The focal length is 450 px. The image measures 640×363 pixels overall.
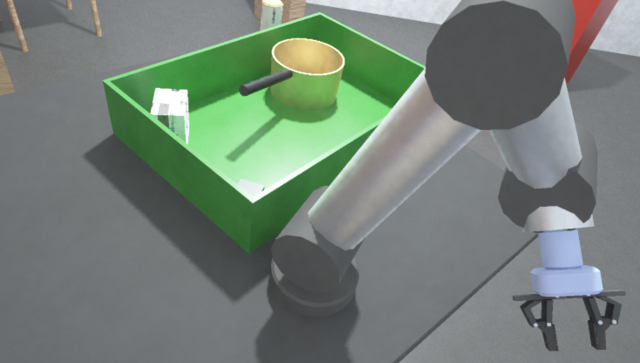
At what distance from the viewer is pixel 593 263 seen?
1.81 meters

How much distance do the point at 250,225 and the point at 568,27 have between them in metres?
0.48

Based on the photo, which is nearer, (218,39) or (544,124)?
(544,124)

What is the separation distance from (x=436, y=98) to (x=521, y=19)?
8.9cm

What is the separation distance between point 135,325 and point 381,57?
0.81 m

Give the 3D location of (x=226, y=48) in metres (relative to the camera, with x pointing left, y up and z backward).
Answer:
(0.207, 0.292, -0.989)

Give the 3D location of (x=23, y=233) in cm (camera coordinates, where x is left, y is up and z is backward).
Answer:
(45.9, -8.0, -69.3)

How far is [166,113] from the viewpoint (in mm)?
812

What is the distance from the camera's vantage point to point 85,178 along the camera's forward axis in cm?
79.6

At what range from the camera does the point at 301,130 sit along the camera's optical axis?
991 mm

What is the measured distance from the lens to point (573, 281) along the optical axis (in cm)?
53.0

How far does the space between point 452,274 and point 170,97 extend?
60.5 centimetres

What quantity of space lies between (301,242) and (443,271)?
309mm

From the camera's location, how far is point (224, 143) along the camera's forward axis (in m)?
0.92

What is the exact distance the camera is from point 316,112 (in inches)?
41.41

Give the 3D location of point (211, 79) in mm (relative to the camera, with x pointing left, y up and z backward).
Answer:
(244, 227, -1006)

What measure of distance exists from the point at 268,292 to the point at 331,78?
53.3 centimetres

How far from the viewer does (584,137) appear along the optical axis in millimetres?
563

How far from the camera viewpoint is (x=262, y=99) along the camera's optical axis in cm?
105.5
